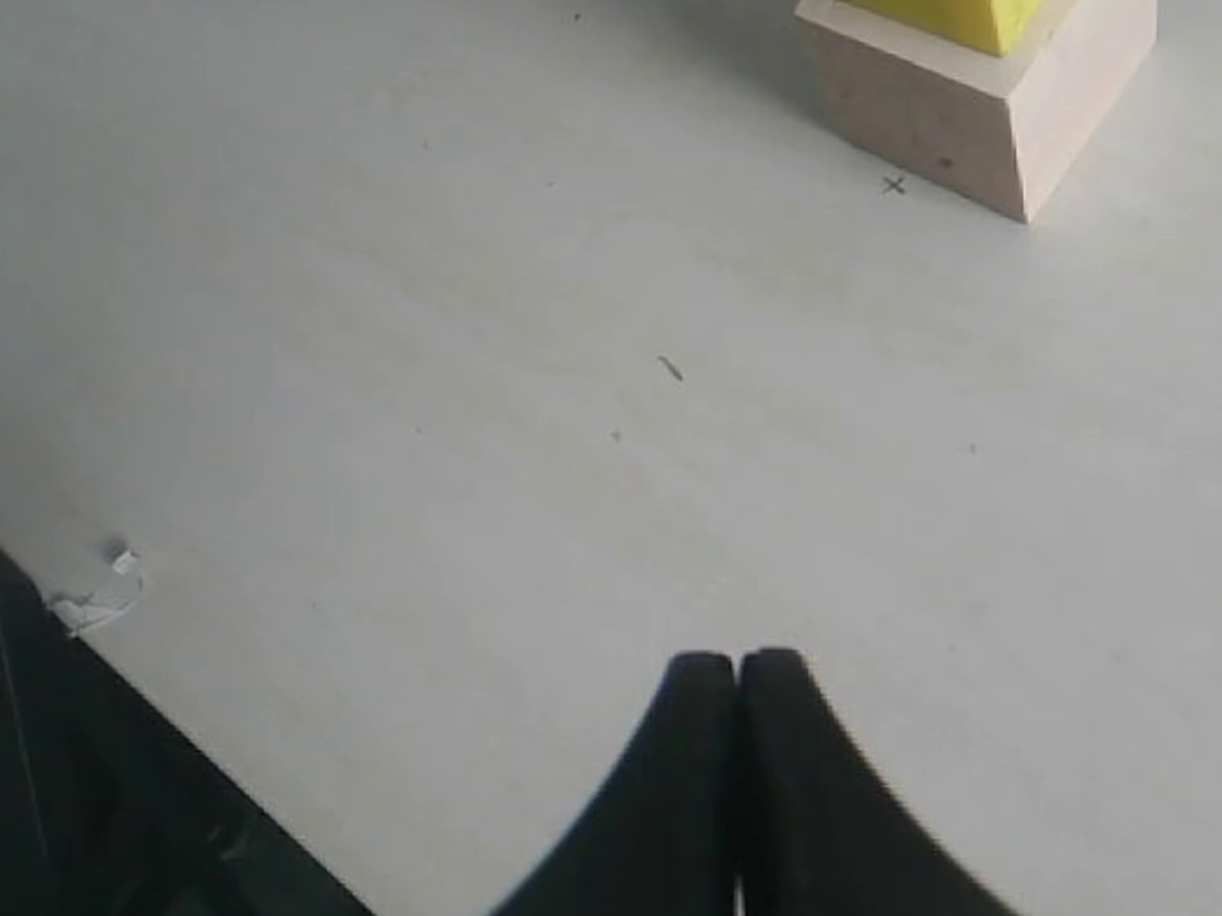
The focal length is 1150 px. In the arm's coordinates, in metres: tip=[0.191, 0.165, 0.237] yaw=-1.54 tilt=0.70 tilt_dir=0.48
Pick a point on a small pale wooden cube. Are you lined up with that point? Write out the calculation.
Small pale wooden cube: pixel (994, 129)
Spot straight below the gripper: (999, 740)
Error right in the picture ≈ 0.013 m
Error up in the picture ≈ 0.183 m
Picture right, in the arm's axes = (cos(yaw), sin(yaw)) = (cos(-1.54), sin(-1.54)) = (0.031, -1.000)
Picture up, in the arm's axes = (-sin(yaw), cos(yaw)) = (1.000, 0.031)
Move = error right * picture right + error up * picture up = 0.013 * (0.031, -1.000) + 0.183 * (1.000, 0.031) = (0.183, -0.007) m
Goal = tip + move = (0.191, 0.165) + (0.183, -0.007) = (0.374, 0.158) m
Length of the move = sqrt(0.183^2 + (-0.007)^2) = 0.183 m
Lined up (within 0.02 m)? 0.183 >= 0.02, so no
